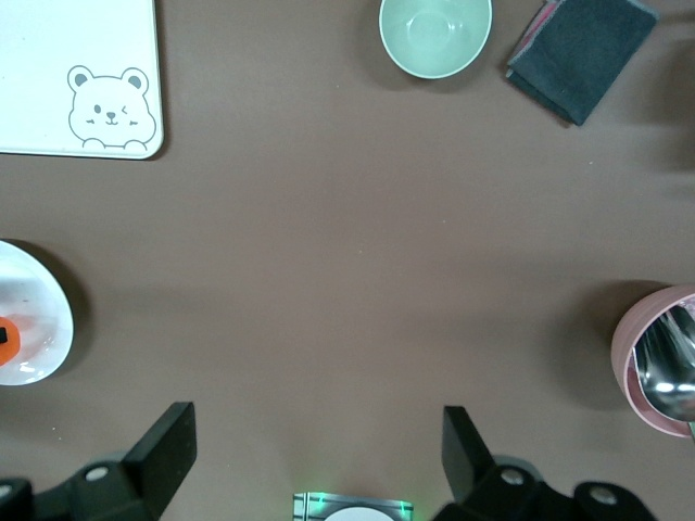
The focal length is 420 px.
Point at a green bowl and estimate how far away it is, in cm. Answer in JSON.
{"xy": [432, 38], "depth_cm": 48.9}
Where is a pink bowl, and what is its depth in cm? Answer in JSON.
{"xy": [645, 312], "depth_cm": 50.1}
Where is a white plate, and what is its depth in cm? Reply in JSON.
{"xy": [33, 297], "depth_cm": 60.2}
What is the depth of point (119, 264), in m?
0.592
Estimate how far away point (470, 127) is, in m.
0.522
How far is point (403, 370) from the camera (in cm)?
61.0
